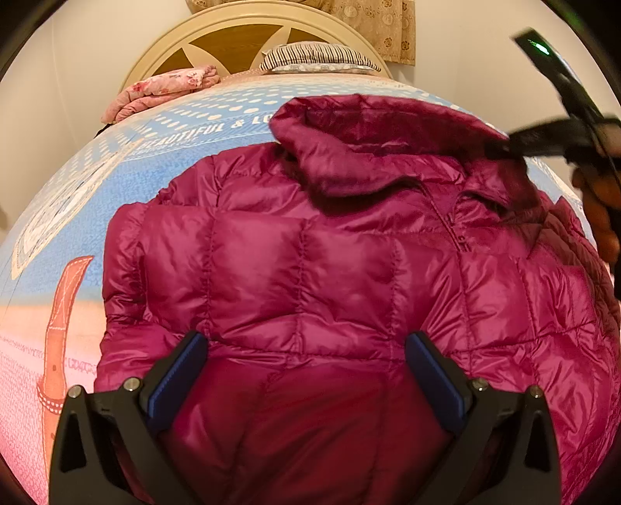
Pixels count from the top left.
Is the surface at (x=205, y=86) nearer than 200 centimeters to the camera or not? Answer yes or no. Yes
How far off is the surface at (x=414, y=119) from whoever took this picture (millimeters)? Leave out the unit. 170
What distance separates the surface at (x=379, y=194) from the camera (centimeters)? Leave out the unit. 15
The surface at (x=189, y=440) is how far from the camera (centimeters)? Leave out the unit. 6
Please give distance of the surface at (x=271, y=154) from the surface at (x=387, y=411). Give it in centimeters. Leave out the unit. 19
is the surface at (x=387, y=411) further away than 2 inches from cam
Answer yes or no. Yes
